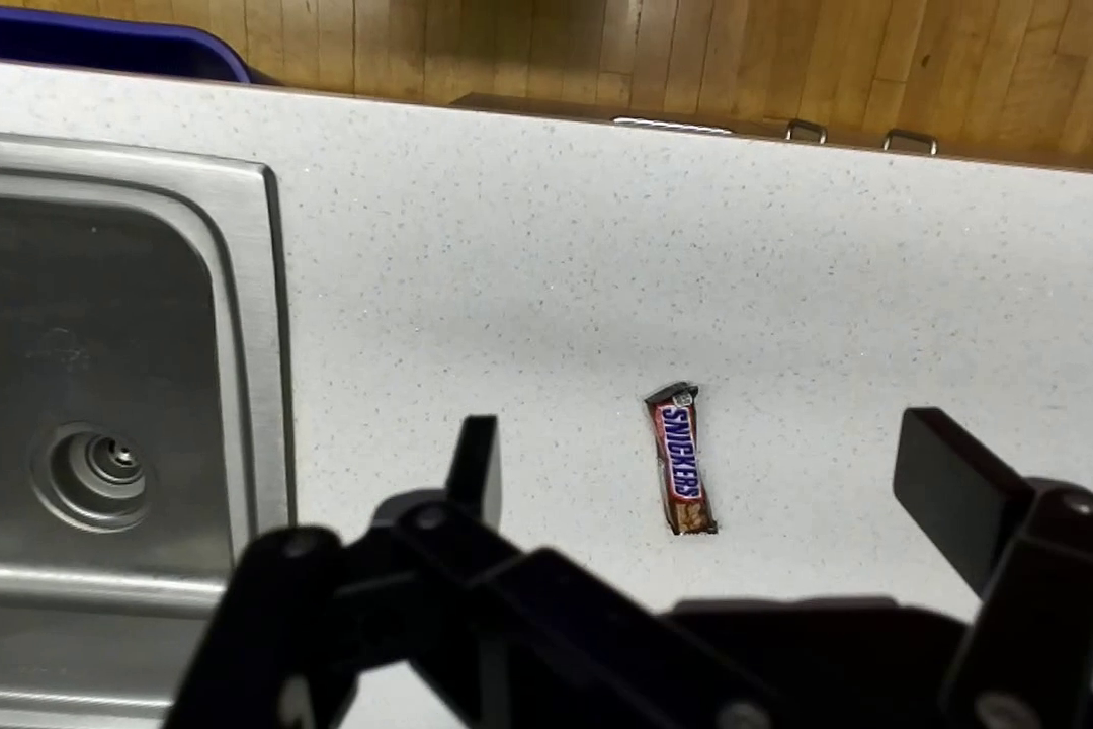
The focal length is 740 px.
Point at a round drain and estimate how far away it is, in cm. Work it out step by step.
Location: (87, 467)
Endpoints: (73, 524), (111, 434)
Span in the image = √((111 - 73)² + (524 - 434)²) = 98 px
True span ≈ 9.2 cm
Distance from the camera = focal length × true span / span in the image = 740 × 9.2 / 98 = 69.5 cm
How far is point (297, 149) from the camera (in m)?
0.45
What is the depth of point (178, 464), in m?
0.68
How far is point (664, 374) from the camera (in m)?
0.51
